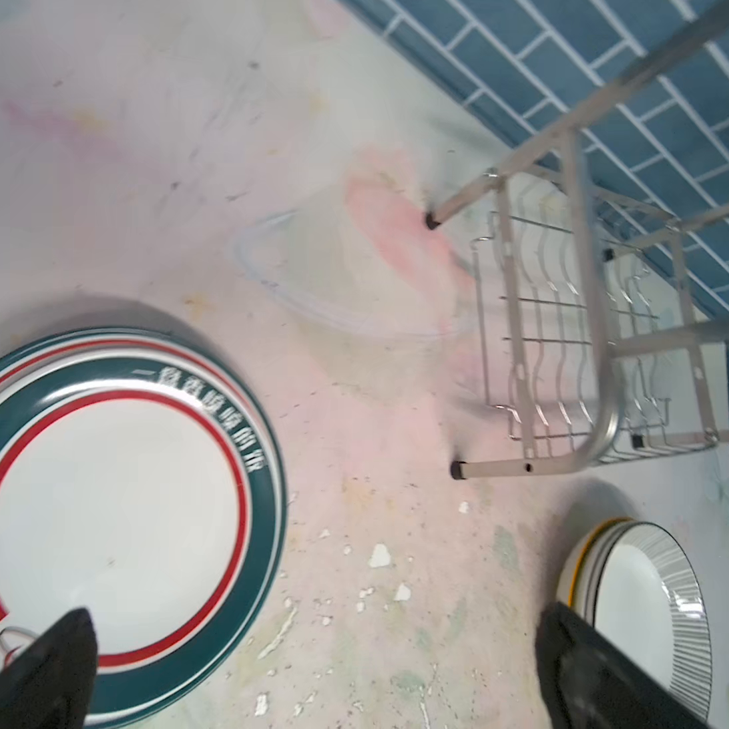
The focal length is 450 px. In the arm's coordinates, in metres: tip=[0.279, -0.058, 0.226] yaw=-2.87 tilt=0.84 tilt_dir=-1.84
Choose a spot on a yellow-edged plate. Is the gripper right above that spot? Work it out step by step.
Yellow-edged plate: at (572, 570)
Going straight down, the gripper lands at: (142, 516)
Error right in the picture ≈ 0.373 m
Error up in the picture ≈ -0.060 m
Picture right, in the arm's axes = (cos(yaw), sin(yaw)) = (cos(-2.87), sin(-2.87)) = (-0.963, -0.268)
Picture up, in the arm's axes = (-sin(yaw), cos(yaw)) = (0.268, -0.963)
Move = error right * picture right + error up * picture up = 0.373 * (-0.963, -0.268) + (-0.060) * (0.268, -0.963) = (-0.375, -0.042) m
Goal = tip + move = (0.279, -0.058) + (-0.375, -0.042) = (-0.096, -0.100) m
Length of the move = sqrt((-0.375)^2 + (-0.042)^2) = 0.377 m
Lined up (within 0.02 m)? 0.377 >= 0.02, so no
